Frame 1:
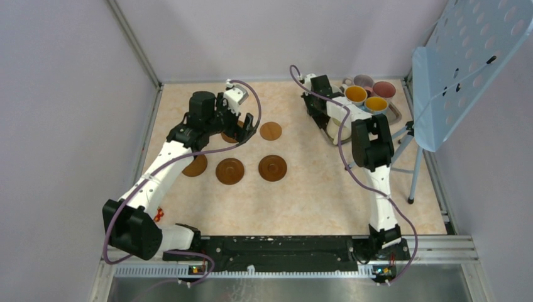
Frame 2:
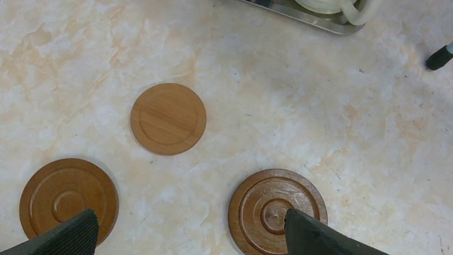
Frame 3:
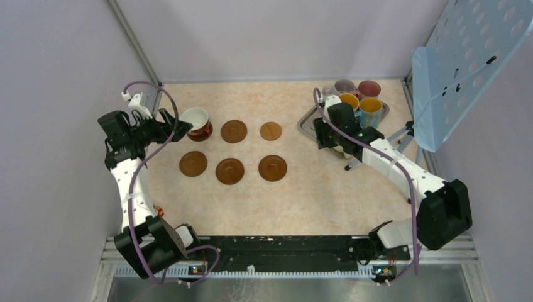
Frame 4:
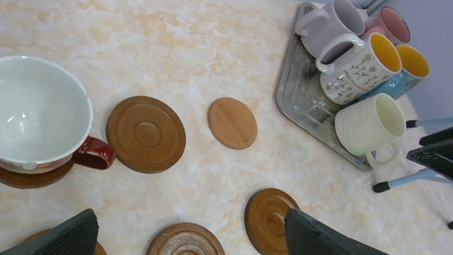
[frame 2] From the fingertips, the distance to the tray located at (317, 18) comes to 38.4 centimetres.
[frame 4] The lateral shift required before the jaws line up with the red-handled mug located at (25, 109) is 18.1 centimetres left.
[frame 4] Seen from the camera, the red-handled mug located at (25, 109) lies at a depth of 35.2 centimetres.
